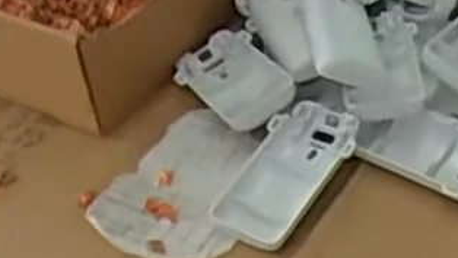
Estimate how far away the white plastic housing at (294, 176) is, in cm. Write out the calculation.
Endpoints: (334, 111), (236, 241)
Real size ≈ 9.1 cm
Size in the image = √((334 − 236)² + (241 − 111)²) = 163 px
Focal length ≈ 970 px
Distance = focal length × real size ÷ size in the image = 970 × 9.1 ÷ 163 = 54.2 cm
